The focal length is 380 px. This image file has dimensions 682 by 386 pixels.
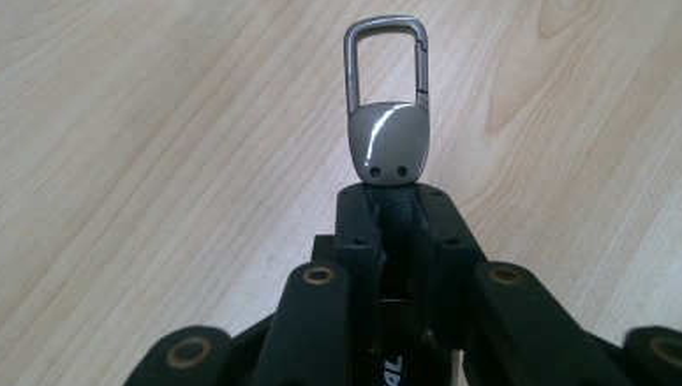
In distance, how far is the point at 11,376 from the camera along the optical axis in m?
0.17

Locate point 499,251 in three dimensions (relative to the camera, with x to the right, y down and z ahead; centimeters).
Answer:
(6.6, 2.4, 15.7)

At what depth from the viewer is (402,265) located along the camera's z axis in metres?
0.10

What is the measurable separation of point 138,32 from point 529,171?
0.20m

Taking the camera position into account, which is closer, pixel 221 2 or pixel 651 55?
pixel 651 55

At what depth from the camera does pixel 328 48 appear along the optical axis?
0.19 meters

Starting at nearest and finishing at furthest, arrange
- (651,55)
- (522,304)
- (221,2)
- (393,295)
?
(522,304) < (393,295) < (651,55) < (221,2)

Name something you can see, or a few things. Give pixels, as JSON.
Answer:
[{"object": "grey metal key-ring clip", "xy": [388, 115]}]

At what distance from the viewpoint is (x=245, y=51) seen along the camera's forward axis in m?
0.19

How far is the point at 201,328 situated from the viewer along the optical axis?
0.06 meters

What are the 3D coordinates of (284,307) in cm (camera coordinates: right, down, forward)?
(-1.0, 1.9, 6.5)

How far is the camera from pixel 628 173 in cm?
15.9

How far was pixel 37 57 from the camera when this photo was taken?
0.667 ft

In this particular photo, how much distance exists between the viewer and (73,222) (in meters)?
0.18

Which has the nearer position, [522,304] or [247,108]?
[522,304]

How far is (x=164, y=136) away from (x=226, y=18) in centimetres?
6.9

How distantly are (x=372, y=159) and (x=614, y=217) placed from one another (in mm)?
118

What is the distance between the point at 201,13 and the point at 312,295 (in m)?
0.19
